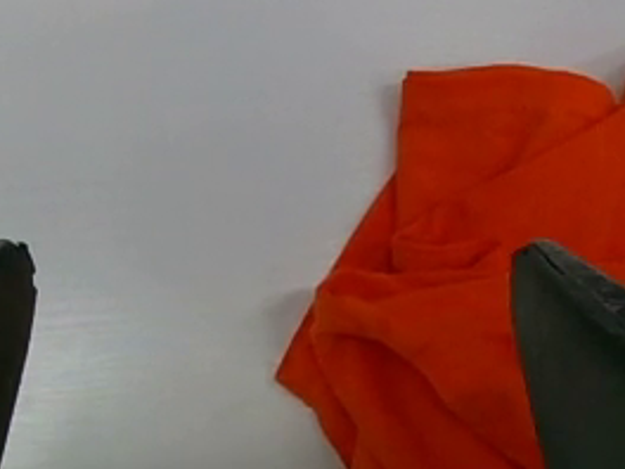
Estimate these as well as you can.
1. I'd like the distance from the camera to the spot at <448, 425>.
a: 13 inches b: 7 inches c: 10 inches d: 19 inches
a
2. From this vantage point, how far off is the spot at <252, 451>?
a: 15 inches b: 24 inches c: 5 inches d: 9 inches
a
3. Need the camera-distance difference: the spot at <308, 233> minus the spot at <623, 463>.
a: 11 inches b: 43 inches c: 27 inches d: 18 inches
a
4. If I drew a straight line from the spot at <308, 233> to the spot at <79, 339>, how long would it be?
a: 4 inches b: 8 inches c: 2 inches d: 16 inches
a
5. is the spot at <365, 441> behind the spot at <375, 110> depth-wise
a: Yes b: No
b
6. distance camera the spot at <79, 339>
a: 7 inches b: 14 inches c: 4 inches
b
